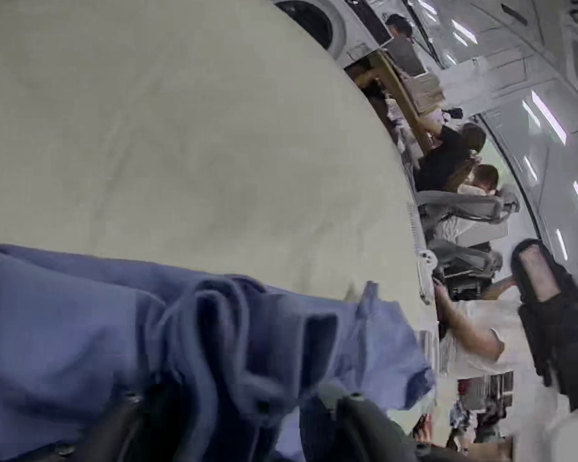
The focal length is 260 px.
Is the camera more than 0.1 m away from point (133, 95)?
Yes

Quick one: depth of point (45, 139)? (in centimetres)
About 9.8 cm from the camera.

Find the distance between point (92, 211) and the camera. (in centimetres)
I'd say 11.4 cm.

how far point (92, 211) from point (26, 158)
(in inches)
The distance is about 2.0 in.

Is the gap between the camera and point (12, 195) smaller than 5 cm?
No

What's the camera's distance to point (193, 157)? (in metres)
0.186 m.

